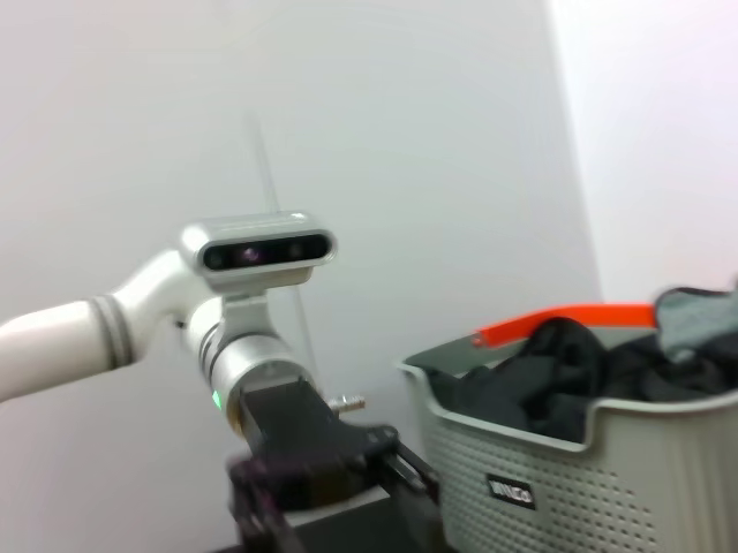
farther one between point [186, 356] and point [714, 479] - Point [186, 356].
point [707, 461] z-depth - 423 mm.
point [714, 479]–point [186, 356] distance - 556 mm.
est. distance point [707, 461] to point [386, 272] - 483 mm.
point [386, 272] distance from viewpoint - 853 mm.
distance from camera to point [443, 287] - 875 mm.
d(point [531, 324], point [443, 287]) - 122 mm.
